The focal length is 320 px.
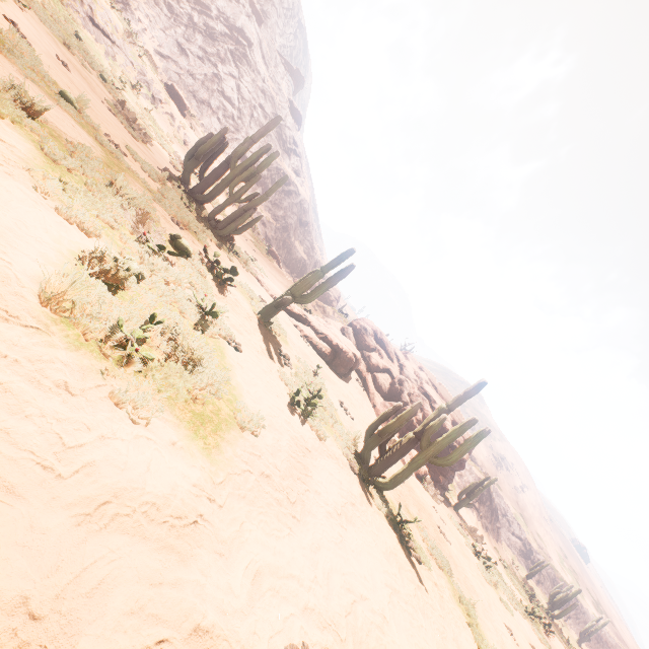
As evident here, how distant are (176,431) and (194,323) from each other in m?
2.53

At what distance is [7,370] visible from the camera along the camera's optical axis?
214 cm

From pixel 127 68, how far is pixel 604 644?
8290cm

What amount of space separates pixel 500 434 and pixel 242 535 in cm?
8841

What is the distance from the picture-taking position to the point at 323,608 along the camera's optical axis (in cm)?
327

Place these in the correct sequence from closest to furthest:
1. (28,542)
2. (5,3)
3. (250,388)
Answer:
1. (28,542)
2. (250,388)
3. (5,3)

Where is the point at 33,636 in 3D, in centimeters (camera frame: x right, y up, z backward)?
(-129, -138, -144)

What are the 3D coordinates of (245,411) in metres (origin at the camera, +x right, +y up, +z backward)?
(-1.12, -1.23, -4.62)

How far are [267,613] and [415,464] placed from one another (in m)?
5.89

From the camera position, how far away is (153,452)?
2732mm

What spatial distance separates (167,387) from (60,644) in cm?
217

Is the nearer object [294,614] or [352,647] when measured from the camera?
[294,614]

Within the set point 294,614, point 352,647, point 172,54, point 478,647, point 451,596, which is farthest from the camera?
point 172,54

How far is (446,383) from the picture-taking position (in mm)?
78938

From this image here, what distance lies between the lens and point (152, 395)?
3.08 metres

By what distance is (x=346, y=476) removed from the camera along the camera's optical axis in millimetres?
6859

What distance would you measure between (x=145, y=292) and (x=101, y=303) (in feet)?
3.83

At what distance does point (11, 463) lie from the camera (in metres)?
1.81

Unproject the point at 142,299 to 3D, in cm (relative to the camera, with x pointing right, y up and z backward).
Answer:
(-245, 33, -437)

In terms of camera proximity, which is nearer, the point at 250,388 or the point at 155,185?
the point at 250,388

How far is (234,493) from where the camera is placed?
3.34 m

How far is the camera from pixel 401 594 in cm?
511

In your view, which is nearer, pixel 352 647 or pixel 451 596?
pixel 352 647
